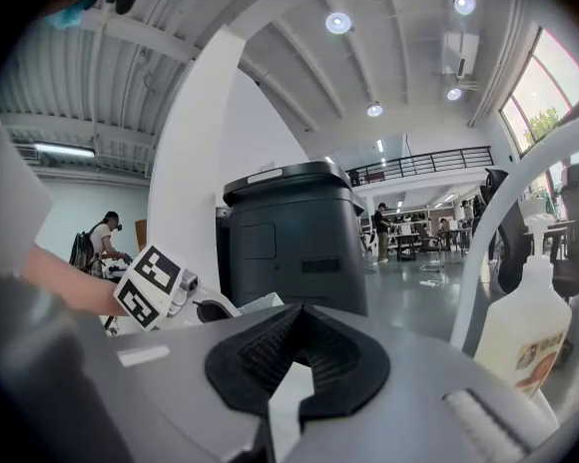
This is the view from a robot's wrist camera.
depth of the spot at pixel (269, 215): 52.5 centimeters
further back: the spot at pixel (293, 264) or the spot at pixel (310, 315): The spot at pixel (293, 264)
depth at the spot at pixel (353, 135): 464.3 centimeters
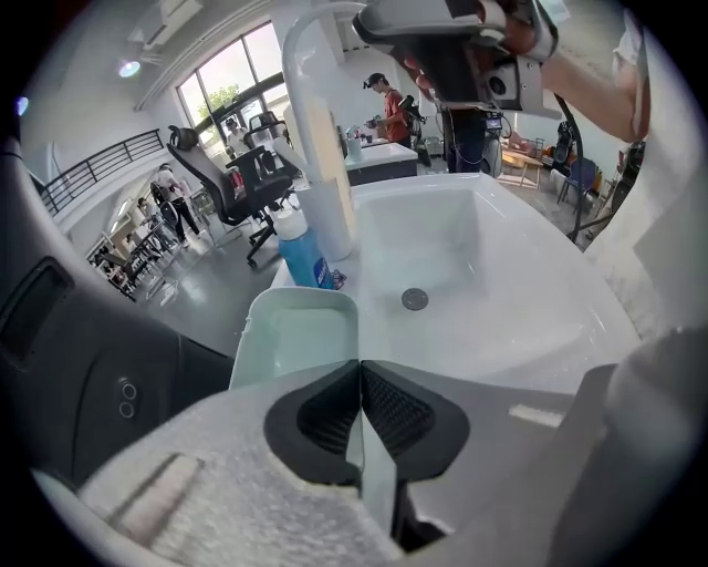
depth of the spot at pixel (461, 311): 30.7 centimeters
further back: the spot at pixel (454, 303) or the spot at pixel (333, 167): The spot at pixel (454, 303)
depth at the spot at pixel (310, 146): 16.9 centimeters
